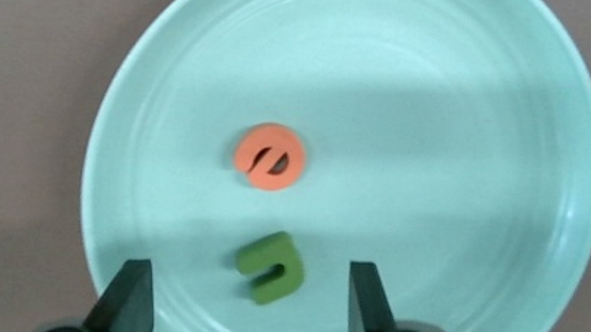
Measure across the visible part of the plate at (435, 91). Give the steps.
Physical size ≈ 19.4 cm
Edge pixels: (91, 271), (585, 68)
Apparent size = √((585 - 91)² + (271 - 68)²) = 534 px
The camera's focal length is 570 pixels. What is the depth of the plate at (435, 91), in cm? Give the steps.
Depth = focal length × physical size / apparent size = 570 × 19.4 / 534 = 20.7 cm
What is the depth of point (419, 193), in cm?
23.3
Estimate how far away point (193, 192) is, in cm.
21.8
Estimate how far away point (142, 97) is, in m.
0.20
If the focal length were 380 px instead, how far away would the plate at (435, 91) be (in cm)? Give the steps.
Depth = focal length × physical size / apparent size = 380 × 19.4 / 534 = 13.8 cm
